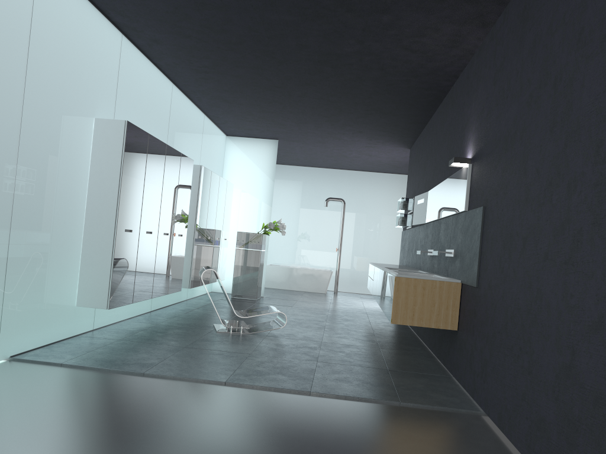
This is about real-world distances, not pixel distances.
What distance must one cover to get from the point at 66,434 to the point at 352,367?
3.28 m

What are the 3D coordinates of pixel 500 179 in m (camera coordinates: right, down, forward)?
(1.78, -0.53, 4.72)

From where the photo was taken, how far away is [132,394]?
4231 millimetres

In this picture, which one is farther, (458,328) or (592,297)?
(458,328)

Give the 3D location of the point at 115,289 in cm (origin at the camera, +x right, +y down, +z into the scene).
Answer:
(-222, 61, 622)

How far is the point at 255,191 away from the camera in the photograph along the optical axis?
1254 centimetres

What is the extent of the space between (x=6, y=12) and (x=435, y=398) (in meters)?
5.11

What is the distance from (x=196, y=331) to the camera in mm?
7201

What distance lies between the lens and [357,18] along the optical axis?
5609mm

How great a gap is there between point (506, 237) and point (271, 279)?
11.1m

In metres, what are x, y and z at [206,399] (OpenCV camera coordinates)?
(-0.78, 1.32, 4.28)

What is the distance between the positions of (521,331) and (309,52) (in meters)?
4.48

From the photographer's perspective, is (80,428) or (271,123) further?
(271,123)

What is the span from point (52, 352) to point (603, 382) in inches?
192

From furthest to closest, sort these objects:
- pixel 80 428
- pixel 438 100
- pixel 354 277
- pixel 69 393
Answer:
pixel 354 277 > pixel 438 100 > pixel 69 393 > pixel 80 428

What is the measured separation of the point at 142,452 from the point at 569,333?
2616 mm

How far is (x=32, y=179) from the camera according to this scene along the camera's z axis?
5046 mm

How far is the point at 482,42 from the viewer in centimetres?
595

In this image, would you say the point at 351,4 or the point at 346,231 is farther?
the point at 346,231

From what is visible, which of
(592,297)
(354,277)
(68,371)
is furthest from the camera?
(354,277)

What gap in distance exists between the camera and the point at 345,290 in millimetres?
16134

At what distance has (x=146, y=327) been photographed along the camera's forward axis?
7164mm

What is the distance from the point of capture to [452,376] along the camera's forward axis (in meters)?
5.88
